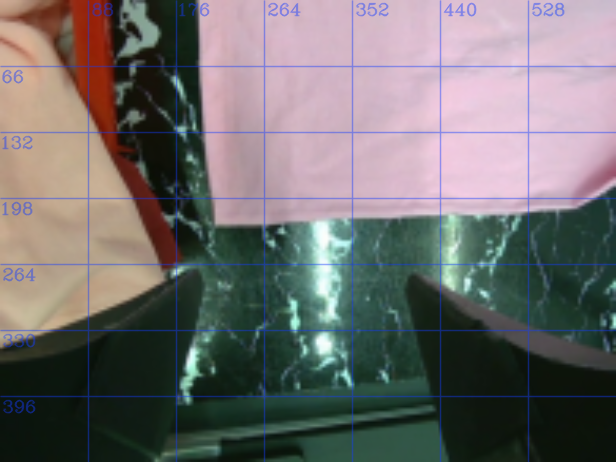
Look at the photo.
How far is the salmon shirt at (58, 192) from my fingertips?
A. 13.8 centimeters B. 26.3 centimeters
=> A
